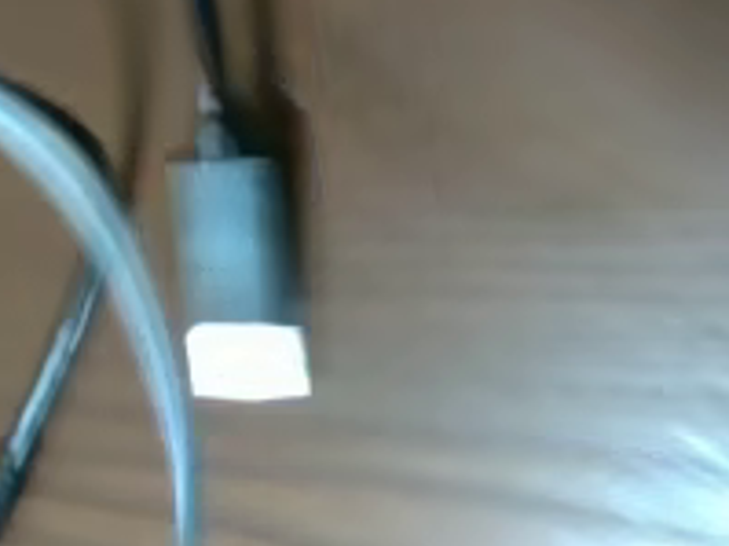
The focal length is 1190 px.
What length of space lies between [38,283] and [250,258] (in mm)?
54

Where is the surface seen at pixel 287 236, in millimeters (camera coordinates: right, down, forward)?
(-13, -6, 194)

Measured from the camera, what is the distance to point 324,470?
200mm

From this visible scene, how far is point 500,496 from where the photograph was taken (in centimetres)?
18.4

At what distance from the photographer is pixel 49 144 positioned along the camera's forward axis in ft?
0.709

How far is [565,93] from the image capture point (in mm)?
167

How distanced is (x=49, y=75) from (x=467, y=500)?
105mm

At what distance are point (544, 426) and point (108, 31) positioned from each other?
0.324ft

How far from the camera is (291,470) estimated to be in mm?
204

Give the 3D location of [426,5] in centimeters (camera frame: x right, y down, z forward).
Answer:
(0.9, -3.8, 17.5)

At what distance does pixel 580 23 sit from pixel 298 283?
0.061 m

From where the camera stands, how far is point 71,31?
0.684 feet

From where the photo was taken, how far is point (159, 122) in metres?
0.203

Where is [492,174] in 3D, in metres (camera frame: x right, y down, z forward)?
(0.018, -0.014, 0.175)

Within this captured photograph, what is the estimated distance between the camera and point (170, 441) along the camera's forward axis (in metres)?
0.216

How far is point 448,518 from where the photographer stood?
190 mm

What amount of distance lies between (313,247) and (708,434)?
6.7cm
